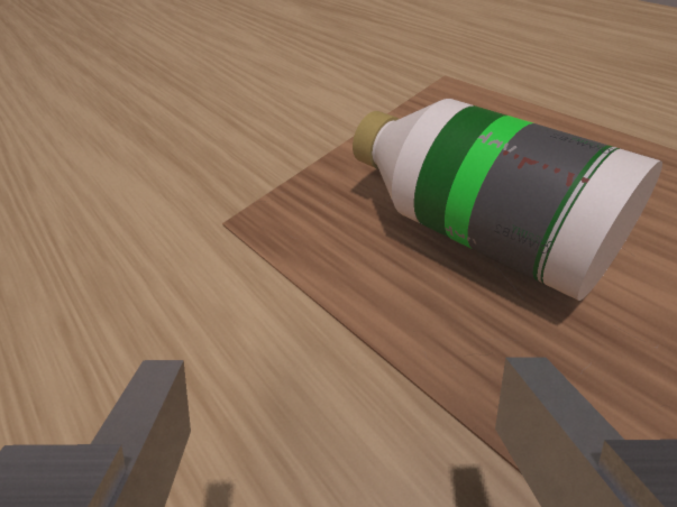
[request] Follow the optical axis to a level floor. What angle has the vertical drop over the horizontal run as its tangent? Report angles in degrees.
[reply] 47°
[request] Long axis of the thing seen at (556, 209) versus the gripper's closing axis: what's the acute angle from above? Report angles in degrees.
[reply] 46°
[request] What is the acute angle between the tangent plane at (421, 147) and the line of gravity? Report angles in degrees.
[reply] 50°
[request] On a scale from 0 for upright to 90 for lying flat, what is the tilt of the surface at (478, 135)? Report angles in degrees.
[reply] 76°
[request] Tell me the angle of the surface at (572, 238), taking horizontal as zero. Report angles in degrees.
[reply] 62°
